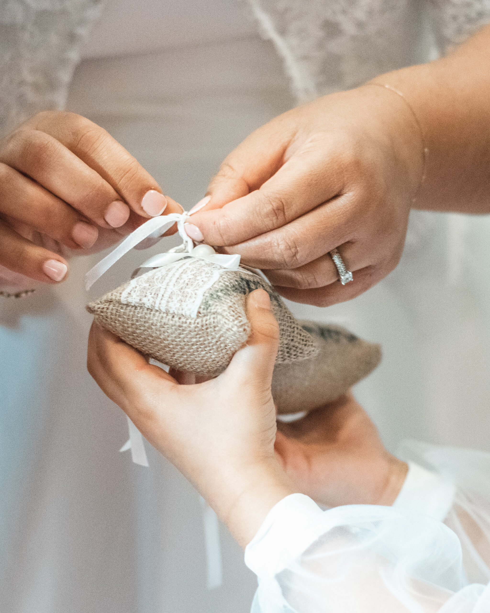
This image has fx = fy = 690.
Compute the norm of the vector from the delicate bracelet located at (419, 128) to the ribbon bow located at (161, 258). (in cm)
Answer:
~18.7 cm
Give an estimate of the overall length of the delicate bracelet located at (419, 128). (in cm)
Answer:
~7.4 cm
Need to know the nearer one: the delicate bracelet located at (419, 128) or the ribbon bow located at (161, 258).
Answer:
the ribbon bow
